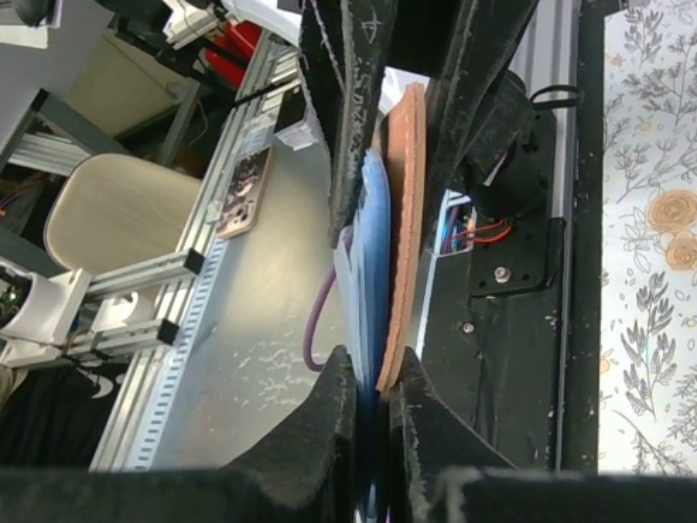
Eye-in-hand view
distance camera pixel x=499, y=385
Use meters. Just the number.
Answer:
0.473
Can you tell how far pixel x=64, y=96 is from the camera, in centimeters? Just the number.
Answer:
218.7
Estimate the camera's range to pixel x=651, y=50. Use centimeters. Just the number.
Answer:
55.7
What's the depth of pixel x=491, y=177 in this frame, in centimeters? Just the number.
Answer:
48.4
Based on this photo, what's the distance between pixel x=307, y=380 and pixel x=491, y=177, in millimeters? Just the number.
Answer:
271
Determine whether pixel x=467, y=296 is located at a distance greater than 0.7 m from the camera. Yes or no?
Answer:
No.
